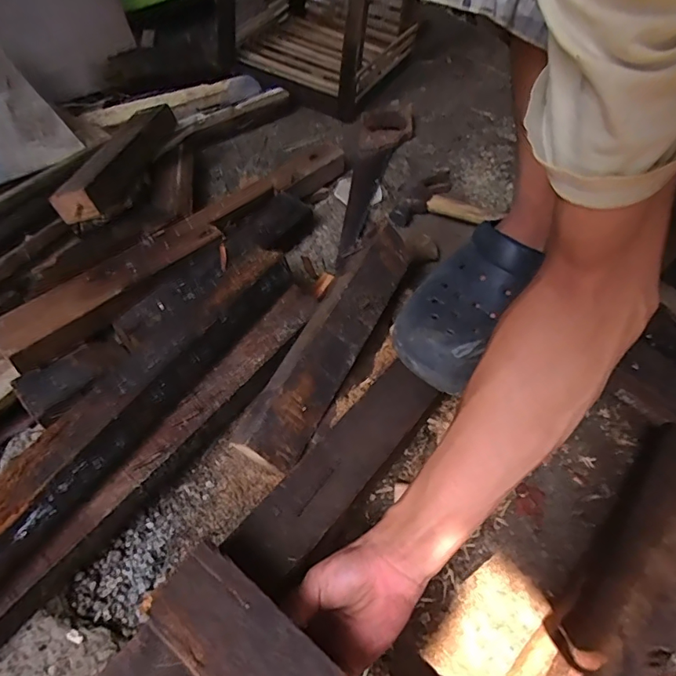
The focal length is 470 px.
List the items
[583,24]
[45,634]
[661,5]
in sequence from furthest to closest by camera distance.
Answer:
1. [45,634]
2. [583,24]
3. [661,5]

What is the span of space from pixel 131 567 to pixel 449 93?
110.8cm

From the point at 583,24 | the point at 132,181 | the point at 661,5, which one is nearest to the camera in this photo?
the point at 661,5

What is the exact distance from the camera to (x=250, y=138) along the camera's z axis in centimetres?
87.3

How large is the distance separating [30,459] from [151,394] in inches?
4.34

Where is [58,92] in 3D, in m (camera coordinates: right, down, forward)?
(-0.543, -0.476, 0.912)

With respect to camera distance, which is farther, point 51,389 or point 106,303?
point 106,303

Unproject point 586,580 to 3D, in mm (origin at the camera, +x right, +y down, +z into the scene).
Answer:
(225, 220, 425)

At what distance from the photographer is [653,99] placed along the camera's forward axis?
22.3cm

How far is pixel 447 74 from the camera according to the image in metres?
1.121

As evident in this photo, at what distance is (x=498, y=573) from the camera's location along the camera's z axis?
472 mm

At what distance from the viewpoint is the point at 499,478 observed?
0.343m

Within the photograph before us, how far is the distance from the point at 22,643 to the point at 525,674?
1.394 feet

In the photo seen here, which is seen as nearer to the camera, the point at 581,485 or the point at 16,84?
the point at 581,485

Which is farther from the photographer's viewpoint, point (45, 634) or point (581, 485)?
point (581, 485)

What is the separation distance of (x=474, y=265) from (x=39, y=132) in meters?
0.632

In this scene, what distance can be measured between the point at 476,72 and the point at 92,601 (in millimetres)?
1287

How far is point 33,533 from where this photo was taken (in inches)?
15.13

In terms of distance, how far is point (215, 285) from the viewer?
0.550 m

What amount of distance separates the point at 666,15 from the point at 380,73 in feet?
2.765

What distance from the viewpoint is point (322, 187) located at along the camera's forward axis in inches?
31.39

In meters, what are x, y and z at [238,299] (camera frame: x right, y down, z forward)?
(-0.110, -0.042, 0.521)

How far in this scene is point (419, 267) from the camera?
27.57 inches
